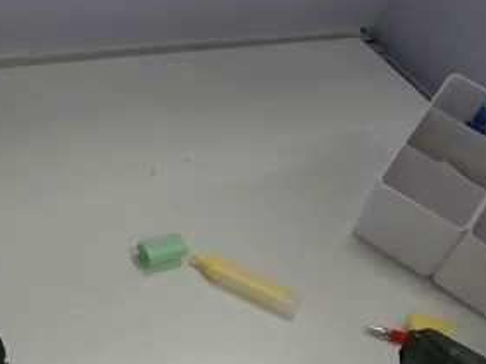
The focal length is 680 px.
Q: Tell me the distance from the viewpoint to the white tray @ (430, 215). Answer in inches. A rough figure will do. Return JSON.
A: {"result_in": 25}
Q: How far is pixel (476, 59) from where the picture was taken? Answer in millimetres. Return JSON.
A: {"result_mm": 963}
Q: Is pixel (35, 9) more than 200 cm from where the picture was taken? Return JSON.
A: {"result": false}
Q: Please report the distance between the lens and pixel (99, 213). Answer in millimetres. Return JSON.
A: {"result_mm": 603}
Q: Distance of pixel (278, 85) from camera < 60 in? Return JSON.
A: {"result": true}
